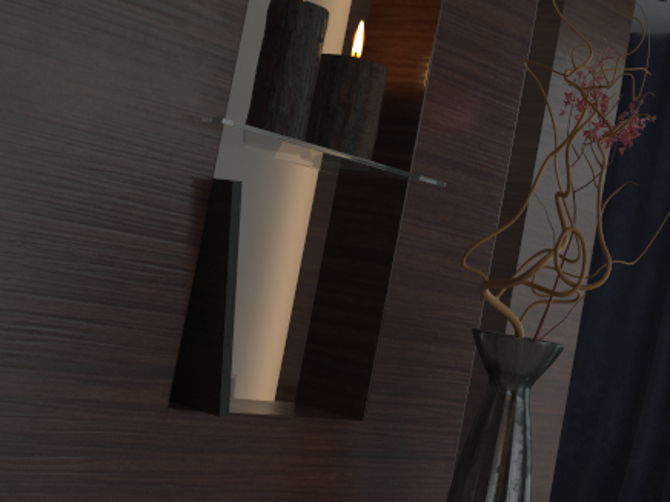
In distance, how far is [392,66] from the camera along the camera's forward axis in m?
1.55

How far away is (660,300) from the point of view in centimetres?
616

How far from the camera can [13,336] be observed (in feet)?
3.85

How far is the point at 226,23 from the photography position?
4.25ft

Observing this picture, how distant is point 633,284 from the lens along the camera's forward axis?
6212 millimetres

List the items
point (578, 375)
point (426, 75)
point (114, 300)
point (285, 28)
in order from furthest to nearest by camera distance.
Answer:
point (578, 375) → point (426, 75) → point (285, 28) → point (114, 300)

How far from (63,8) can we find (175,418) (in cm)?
40

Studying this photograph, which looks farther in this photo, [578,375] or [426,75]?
[578,375]

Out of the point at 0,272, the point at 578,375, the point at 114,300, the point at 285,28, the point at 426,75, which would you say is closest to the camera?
the point at 0,272

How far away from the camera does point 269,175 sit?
5404mm

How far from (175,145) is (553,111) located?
11.9ft

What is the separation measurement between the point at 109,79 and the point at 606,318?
531 cm

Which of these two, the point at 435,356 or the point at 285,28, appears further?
the point at 435,356

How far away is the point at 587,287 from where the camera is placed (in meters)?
1.29

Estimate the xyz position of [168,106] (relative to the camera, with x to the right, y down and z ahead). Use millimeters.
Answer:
(-151, -132, 1258)

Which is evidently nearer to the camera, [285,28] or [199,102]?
[199,102]

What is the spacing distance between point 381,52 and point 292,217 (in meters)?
3.97

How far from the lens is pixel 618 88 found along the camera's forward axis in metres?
5.03

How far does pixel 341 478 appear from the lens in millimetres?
1487

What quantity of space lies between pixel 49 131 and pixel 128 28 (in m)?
0.12

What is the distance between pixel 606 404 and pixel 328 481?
4.94m

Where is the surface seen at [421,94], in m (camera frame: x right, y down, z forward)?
(0.10, -0.18, 1.51)

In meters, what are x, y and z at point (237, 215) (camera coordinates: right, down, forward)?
(-0.09, -0.03, 1.29)
